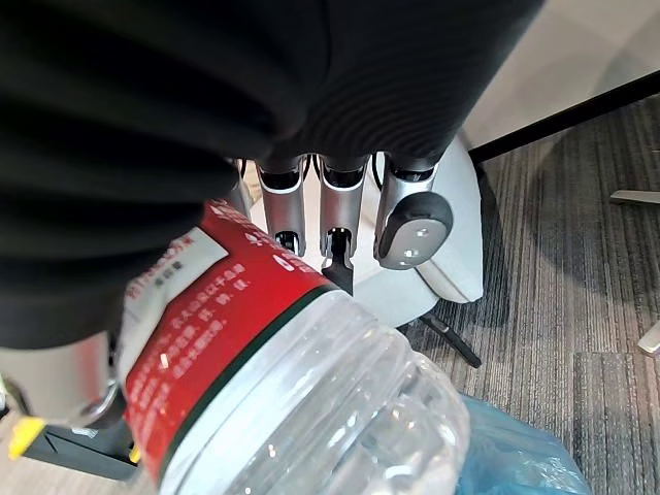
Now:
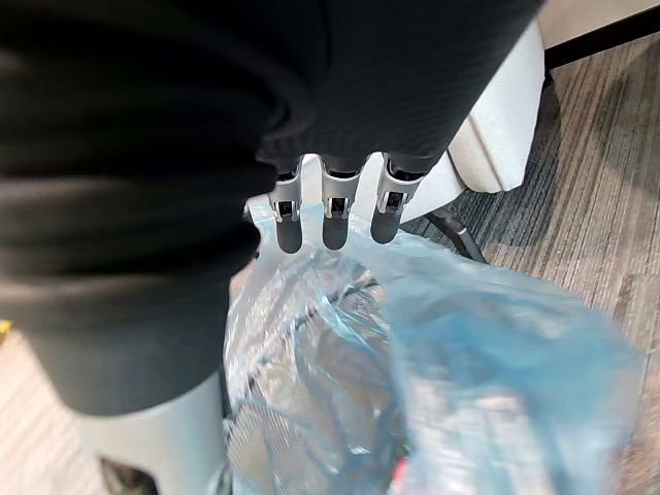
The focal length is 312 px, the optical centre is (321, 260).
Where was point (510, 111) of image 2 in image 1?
[463, 236]
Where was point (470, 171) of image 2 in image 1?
[445, 292]
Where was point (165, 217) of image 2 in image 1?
on the gripper
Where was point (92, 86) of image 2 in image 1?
on the gripper
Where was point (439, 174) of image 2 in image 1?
[422, 293]
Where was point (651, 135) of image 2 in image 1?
[569, 227]
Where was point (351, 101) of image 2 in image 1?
on the gripper
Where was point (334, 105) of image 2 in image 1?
on the gripper
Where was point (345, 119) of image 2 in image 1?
on the gripper
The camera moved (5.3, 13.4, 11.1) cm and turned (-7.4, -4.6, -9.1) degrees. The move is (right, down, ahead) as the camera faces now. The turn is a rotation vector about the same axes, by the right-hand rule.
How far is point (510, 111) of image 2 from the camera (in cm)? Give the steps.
In image 1: (463, 236)
Lens distortion: small
Corrected for the turn = (463, 236) rotated by (7.4, 4.6, 9.1) degrees = (502, 219)
Disparity in y = 219 − 111 = 108 px
Pixels from centre = 219 − 260 = -41 px
Depth = (focal length × move down − pixels from centre × move ahead) / disparity = (312 × 13.4 − (-41) × 11.1) / 108 = (4180.8 − (-455.1)) / 108 = 4635.9 / 108 = 42.9 cm
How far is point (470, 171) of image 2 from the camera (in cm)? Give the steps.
In image 1: (445, 292)
Lens distortion: small
Corrected for the turn = (445, 292) rotated by (7.4, 4.6, 9.1) degrees = (470, 274)
Disparity in y = 274 − 171 = 103 px
Pixels from centre = 274 − 260 = 14 px
Depth = (focal length × move down − pixels from centre × move ahead) / disparity = (312 × 13.4 − 14 × 11.1) / 103 = (4180.8 − 155.4) / 103 = 4025.4 / 103 = 39.1 cm
